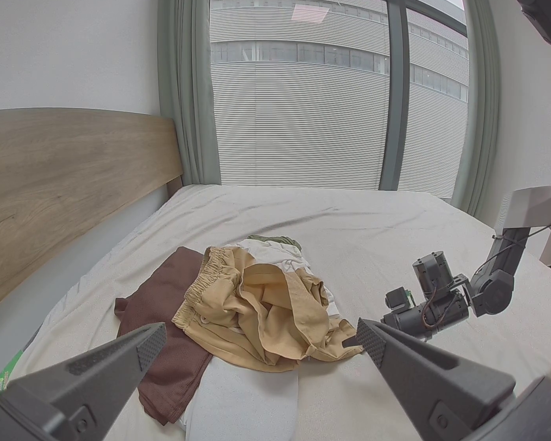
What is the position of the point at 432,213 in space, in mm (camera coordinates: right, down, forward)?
(929, -44, 1049)

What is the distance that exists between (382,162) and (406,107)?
0.471m

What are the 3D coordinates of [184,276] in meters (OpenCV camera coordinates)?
(-0.197, 0.123, 0.412)

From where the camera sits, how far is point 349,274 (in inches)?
21.94

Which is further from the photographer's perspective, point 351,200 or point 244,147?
point 244,147

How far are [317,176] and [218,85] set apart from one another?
98.3 centimetres

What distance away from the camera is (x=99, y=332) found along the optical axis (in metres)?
0.288

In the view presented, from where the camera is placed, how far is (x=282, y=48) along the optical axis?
46.81 inches

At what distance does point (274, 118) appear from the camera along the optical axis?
4.504 feet

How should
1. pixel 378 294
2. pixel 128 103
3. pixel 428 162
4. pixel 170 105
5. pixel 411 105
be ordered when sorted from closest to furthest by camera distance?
pixel 378 294 → pixel 128 103 → pixel 170 105 → pixel 411 105 → pixel 428 162

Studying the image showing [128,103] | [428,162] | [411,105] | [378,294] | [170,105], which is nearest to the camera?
[378,294]

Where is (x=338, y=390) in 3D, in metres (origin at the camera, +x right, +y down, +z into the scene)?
(0.108, 0.274, 0.267)

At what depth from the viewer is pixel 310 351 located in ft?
0.880

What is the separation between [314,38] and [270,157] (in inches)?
37.81

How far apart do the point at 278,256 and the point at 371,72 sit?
64.17 inches

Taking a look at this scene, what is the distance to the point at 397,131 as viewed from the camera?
1374mm

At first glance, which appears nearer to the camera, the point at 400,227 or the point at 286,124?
the point at 400,227

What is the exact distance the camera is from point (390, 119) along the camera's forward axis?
1413mm

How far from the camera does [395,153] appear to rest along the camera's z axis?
1.437 m

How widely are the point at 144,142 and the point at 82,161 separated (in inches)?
16.82

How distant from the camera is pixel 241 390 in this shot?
243mm

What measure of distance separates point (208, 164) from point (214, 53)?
816 mm

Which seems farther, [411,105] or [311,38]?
[411,105]
